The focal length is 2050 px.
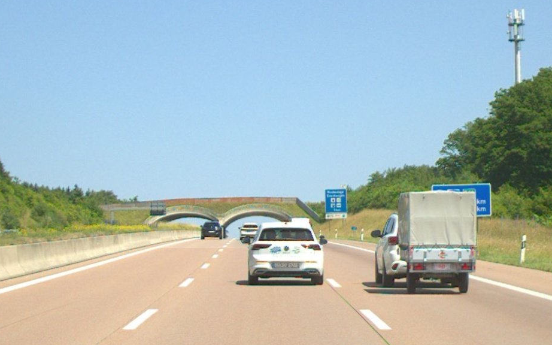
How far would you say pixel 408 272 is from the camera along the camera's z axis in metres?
44.6

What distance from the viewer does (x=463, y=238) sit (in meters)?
40.0

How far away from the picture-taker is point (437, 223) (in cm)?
3999

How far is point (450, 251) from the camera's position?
3993 centimetres

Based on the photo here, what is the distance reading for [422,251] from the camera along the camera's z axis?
4202 centimetres

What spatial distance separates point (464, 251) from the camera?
3992cm

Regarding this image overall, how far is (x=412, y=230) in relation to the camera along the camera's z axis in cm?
4413
